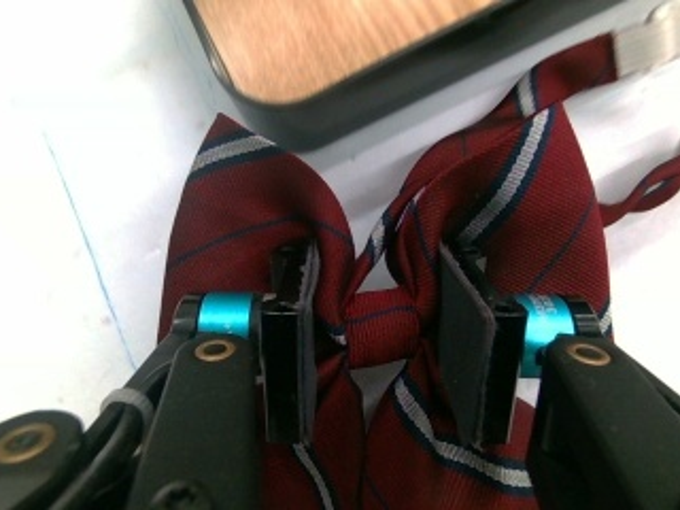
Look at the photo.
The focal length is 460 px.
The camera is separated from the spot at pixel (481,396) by 2.9in.
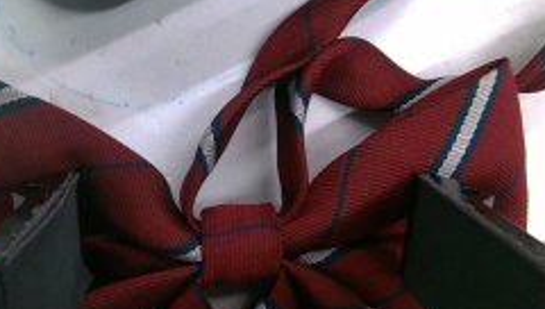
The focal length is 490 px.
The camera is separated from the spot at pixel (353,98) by 4.6in.
